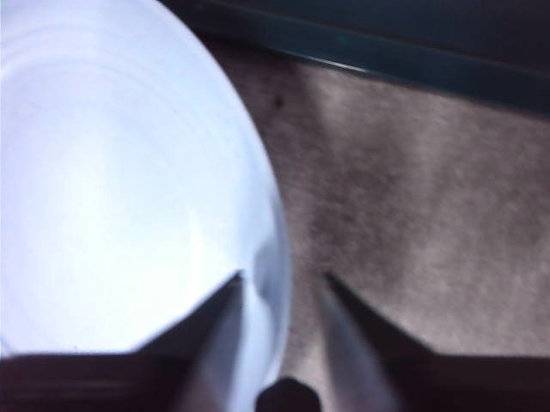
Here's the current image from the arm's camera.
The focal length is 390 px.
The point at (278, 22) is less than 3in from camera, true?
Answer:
no
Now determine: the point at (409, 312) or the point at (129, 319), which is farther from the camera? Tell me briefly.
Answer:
The point at (129, 319) is further away.
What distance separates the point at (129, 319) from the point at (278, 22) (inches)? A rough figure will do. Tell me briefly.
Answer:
5in or so.
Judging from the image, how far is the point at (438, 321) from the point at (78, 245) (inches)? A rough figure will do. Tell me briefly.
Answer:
Straight line: 5in.
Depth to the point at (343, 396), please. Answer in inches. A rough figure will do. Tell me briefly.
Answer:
Roughly 4in.
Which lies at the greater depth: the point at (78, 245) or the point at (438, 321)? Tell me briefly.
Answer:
The point at (78, 245) is the farther one.
